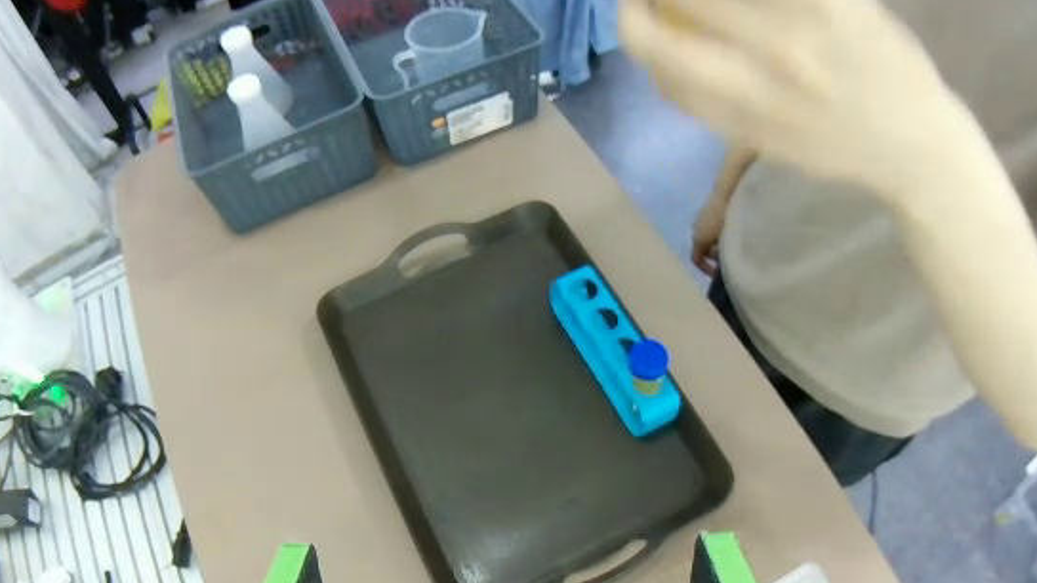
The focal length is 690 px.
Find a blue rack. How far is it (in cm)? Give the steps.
Pixel: (603, 334)
Edges: (568, 274), (664, 425)
Apparent size = sqrt((664 - 568)^2 + (425 - 274)^2) = 179 px
Actual size: about 17.5 cm
Depth = focal length * actual size / apparent size = 690 * 17.5 / 179 = 67.5 cm
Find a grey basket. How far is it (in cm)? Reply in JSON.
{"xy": [370, 2], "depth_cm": 91.8}
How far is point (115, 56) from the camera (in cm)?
248.6
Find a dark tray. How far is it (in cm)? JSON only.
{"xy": [523, 482], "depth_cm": 64.3}
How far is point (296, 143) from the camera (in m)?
0.732
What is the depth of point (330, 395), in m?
0.709
